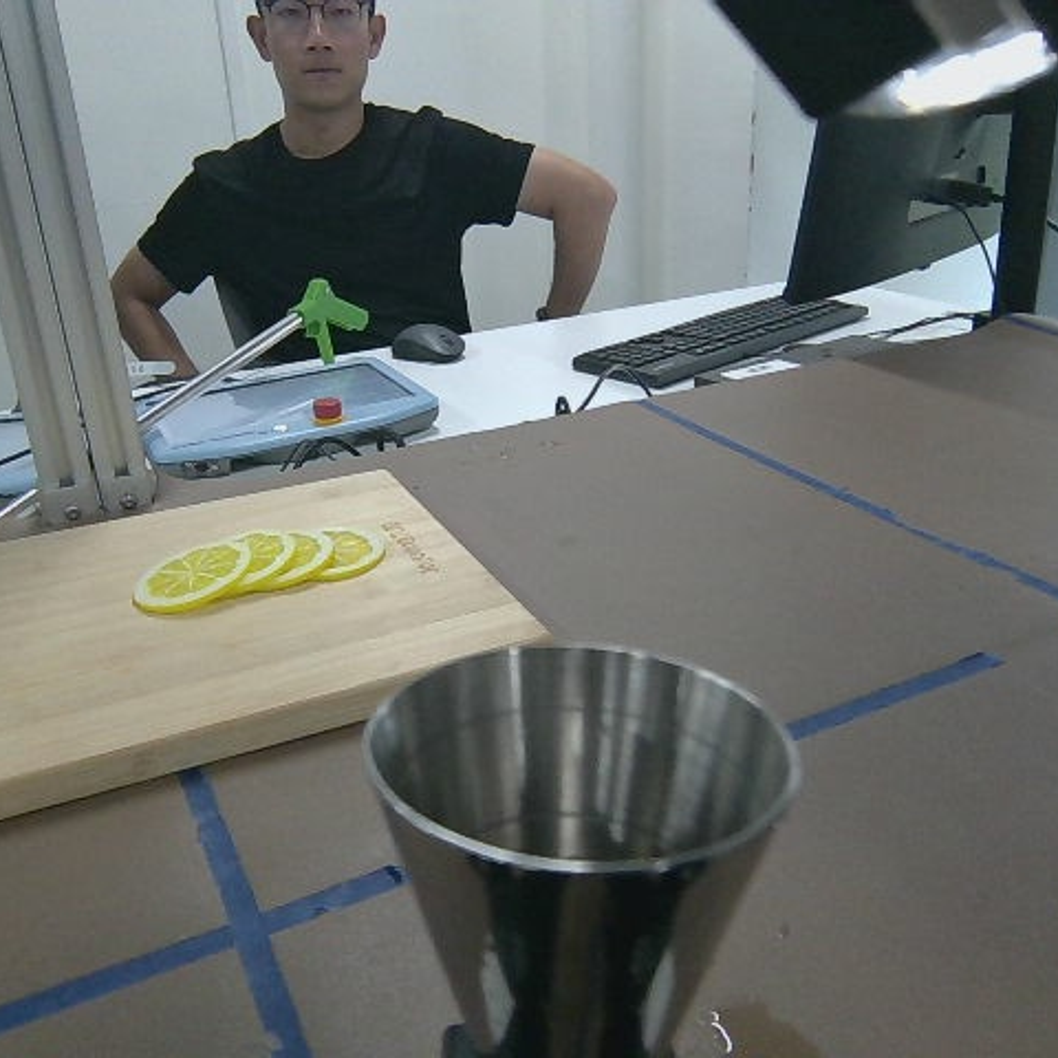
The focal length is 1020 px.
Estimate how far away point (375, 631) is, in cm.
45.5
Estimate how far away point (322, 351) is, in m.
1.299
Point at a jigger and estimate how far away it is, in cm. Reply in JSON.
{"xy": [583, 799], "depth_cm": 14.7}
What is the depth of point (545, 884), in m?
0.100
